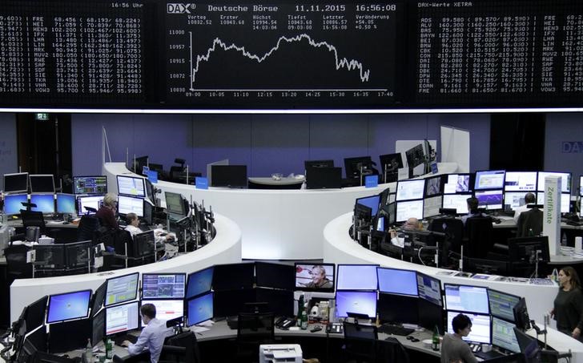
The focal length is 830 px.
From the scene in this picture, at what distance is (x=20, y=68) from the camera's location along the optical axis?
11.3 m

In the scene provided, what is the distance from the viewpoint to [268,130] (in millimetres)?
16234

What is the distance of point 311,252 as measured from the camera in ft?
40.9

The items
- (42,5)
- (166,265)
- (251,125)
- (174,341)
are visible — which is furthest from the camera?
(251,125)

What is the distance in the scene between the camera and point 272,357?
7.11m

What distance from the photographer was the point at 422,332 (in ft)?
25.6

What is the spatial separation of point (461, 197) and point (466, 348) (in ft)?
18.6

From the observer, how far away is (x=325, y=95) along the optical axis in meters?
11.6

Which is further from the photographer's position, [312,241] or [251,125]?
[251,125]

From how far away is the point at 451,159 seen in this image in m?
15.4

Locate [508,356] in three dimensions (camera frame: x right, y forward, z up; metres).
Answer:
(1.59, 6.09, -1.29)

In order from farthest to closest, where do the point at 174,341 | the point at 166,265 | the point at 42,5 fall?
the point at 42,5, the point at 166,265, the point at 174,341

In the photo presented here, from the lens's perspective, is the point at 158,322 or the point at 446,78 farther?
the point at 446,78

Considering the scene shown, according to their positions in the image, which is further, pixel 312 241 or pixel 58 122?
pixel 58 122

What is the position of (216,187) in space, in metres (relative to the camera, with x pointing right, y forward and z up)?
(-1.14, 12.70, -0.10)

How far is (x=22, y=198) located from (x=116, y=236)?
11.1 feet

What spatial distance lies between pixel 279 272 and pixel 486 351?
2.16 metres

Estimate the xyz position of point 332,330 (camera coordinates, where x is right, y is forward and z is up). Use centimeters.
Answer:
(39, 788, -141)

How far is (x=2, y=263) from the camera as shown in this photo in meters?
9.74

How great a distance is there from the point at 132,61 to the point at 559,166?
28.3 ft

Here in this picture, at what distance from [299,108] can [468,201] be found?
268 cm

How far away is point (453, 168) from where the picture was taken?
46.9 ft

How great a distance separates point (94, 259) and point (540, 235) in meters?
5.55
